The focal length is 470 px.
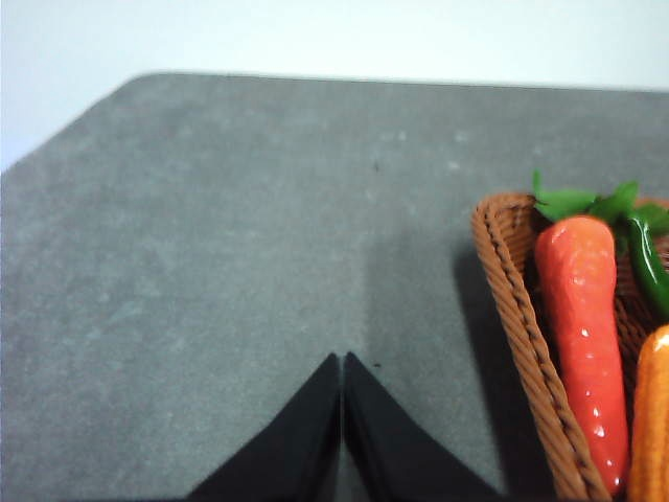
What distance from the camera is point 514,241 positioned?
301 millimetres

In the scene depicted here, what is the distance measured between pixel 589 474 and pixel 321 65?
672 millimetres

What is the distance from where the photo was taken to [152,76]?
28.26 inches

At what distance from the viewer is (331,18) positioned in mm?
675

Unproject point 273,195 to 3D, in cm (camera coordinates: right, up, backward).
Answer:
(-6.8, 5.0, -43.2)

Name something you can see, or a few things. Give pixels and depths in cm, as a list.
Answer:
- wicker basket [517,303]: 22.2 cm
- red-orange carrot [580,325]: 23.6 cm

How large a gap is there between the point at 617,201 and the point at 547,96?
0.460 meters

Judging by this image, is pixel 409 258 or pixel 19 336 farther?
pixel 409 258

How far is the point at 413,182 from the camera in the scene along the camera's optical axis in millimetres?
461

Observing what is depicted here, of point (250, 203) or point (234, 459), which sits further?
point (250, 203)

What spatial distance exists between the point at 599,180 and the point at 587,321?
0.293m

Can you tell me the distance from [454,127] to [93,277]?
43.3 cm

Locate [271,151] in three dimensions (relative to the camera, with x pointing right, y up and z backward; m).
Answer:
(-0.082, 0.106, -0.510)

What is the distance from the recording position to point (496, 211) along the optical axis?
28.9 centimetres

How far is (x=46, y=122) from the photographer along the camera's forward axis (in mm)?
777

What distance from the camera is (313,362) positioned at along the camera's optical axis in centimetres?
27.6

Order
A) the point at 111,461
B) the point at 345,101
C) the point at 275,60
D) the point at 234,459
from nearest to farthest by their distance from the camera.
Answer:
the point at 234,459
the point at 111,461
the point at 345,101
the point at 275,60

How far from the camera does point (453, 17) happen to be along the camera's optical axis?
0.670 m
